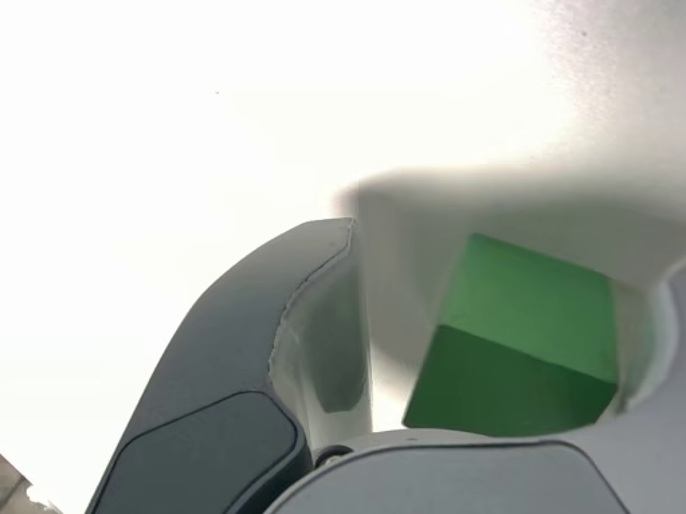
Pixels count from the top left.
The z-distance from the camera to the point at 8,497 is 252.0cm.
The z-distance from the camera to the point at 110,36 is 14.8cm.
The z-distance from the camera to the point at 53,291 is 23.1cm.
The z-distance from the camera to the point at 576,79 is 11.3cm.
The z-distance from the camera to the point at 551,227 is 13.3cm.
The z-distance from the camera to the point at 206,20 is 13.5cm.
